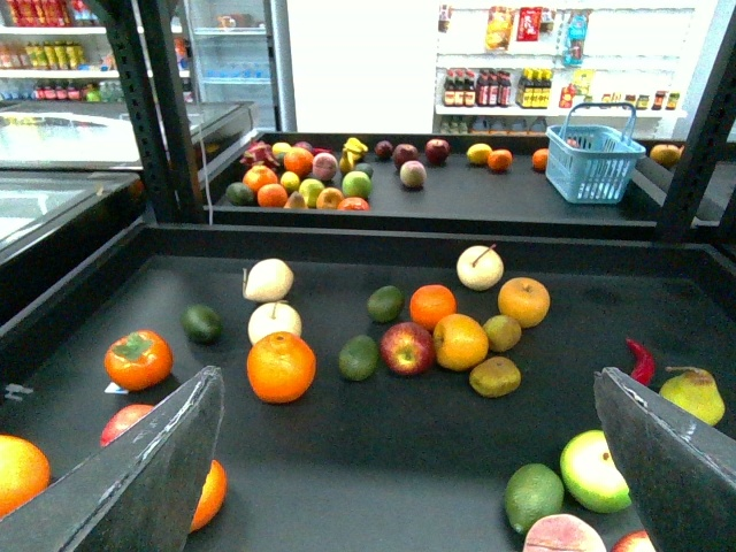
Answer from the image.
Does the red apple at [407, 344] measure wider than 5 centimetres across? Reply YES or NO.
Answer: YES
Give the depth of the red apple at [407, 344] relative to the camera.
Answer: approx. 68.8 centimetres
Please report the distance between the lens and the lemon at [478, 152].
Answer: approx. 201.0 centimetres
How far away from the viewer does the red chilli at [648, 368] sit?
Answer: approx. 70.1 centimetres
